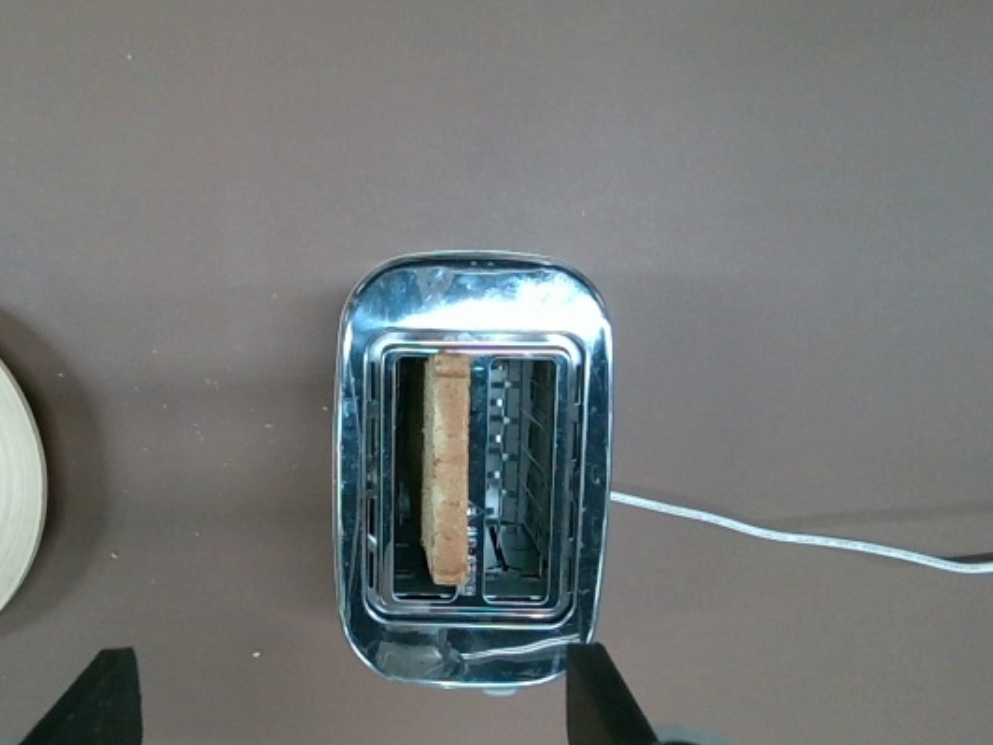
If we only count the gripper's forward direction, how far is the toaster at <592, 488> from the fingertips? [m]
0.237 m
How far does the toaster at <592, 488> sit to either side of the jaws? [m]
Right: 0.119 m
